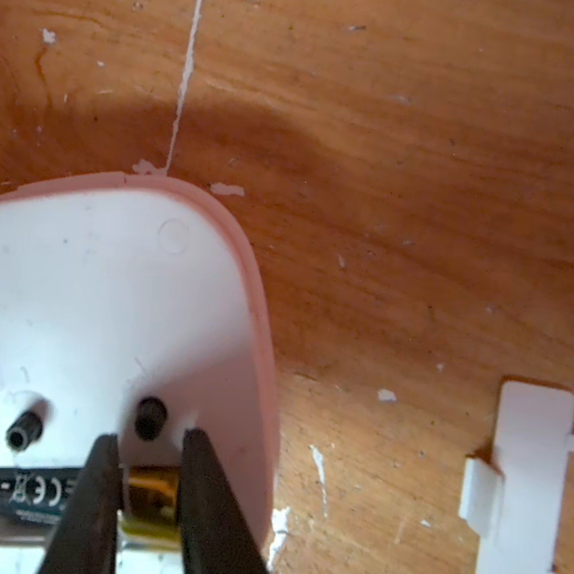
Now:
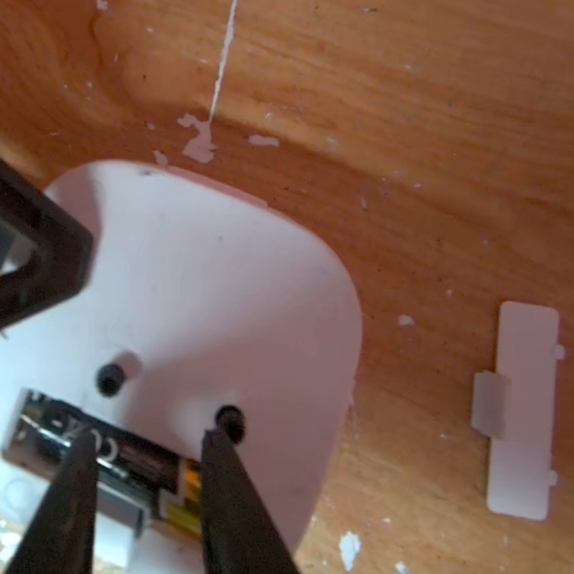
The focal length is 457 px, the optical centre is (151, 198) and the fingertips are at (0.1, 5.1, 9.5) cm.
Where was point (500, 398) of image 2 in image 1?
[493, 487]
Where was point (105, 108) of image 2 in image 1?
[56, 155]
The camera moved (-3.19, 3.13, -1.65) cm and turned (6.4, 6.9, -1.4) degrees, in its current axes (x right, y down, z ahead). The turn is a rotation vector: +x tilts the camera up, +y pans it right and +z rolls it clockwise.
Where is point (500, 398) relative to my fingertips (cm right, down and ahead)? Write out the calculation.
In image 1: (493, 487)
Lens distortion: small
With the camera's turn undone = (493, 487) rotated by (-6.4, -6.9, 1.4) degrees = (429, 544)
Disparity in y = 544 - 398 = 146 px
Pixels from centre = 544 - 198 = 346 px
Depth = (focal length × move down - pixels from centre × move ahead) / disparity = (457 × 3.13 - 346 × (-1.65)) / 146 = (1430.41 - (-570.9)) / 146 = 2001.31 / 146 = 13.7 cm
Right of the camera ≈ 10.5 cm
Down from the camera ≈ 5.6 cm
From the fingertips = (right, down, depth) - fingertips = (10.5, 5.6, 13.7) - (0.1, 5.1, 9.5) = (10.4, 0.5, 4.2) cm
Between the fingers? no
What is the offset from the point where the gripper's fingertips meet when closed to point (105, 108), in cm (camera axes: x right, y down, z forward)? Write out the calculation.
In image 1: (56, 155)
Lens distortion: small
With the camera's turn undone = (56, 155) rotated by (-6.4, -6.9, 1.4) degrees = (-2, 203)
Disparity in x = -2 - 105 = -107 px
Pixels from centre = -2 - 151 = -153 px
Depth = (focal length × move right - pixels from centre × move ahead) / disparity = (457 × (-3.19) - (-153) × (-1.65)) / (-107) = (-1457.83 - 252.45) / (-107) = -1710.28 / (-107) = 16.0 cm
Right of the camera ≈ -1.6 cm
Down from the camera ≈ -2.9 cm
From the fingertips = (right, down, depth) - fingertips = (-1.6, -2.9, 16.0) - (0.1, 5.1, 9.5) = (-1.7, -8.0, 6.5) cm
Between the fingers? no
